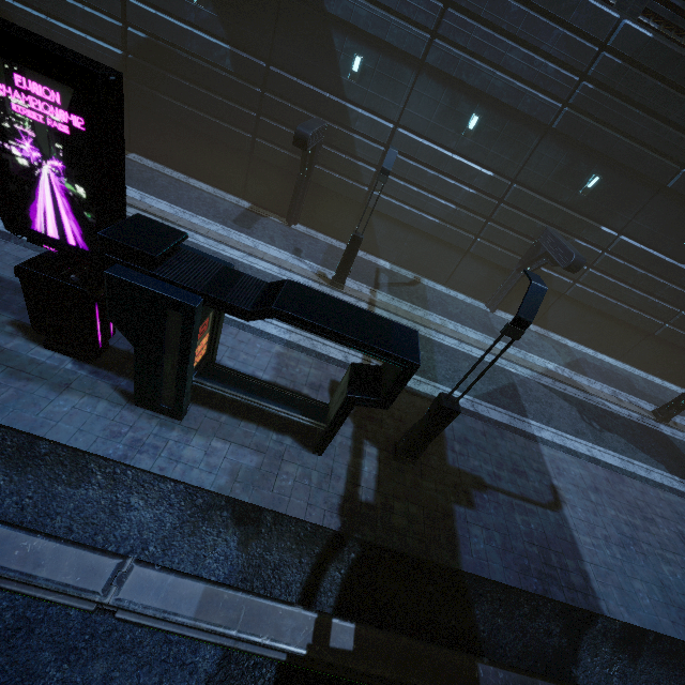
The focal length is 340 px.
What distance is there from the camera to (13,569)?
5.48m

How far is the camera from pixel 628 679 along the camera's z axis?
829 cm

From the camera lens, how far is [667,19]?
12.5 metres

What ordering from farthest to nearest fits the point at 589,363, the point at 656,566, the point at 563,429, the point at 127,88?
the point at 589,363
the point at 127,88
the point at 563,429
the point at 656,566

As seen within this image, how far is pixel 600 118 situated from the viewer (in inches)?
553

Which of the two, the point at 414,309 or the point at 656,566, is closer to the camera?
the point at 656,566

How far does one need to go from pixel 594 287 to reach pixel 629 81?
29.7ft

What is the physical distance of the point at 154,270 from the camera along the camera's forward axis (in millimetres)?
6027

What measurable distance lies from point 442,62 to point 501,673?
62.6 feet

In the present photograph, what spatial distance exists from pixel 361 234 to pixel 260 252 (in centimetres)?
445

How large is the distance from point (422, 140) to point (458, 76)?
2.54 metres

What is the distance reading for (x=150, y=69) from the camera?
15.0 metres

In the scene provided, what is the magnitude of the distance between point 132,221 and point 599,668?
46.9ft

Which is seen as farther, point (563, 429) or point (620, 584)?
point (563, 429)

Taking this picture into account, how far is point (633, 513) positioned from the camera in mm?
11344

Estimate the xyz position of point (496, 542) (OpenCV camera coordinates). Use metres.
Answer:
(3.88, 5.04, 8.66)

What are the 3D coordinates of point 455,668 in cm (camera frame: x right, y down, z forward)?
(221, 637, 670)

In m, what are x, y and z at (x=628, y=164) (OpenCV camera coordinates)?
(12.41, -7.73, 14.85)

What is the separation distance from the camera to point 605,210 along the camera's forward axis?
1622cm

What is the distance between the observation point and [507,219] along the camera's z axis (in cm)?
1684

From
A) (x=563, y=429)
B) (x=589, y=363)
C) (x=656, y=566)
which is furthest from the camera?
(x=589, y=363)

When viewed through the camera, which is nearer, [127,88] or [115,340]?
[115,340]

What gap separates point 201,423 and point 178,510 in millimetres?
1851
